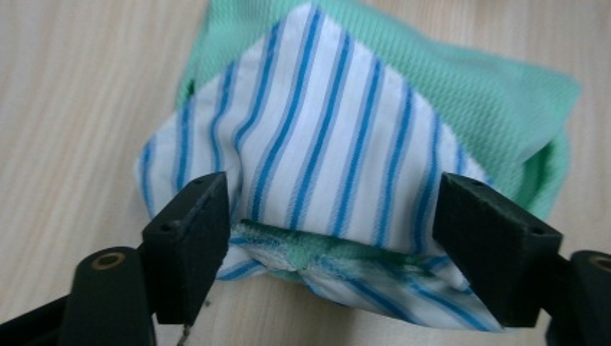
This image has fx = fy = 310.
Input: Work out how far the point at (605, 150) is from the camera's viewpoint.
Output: Close to 0.147 m.
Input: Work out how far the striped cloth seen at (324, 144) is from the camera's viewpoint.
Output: Close to 0.102 m.
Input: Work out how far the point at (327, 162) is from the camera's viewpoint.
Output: Close to 0.100 m.
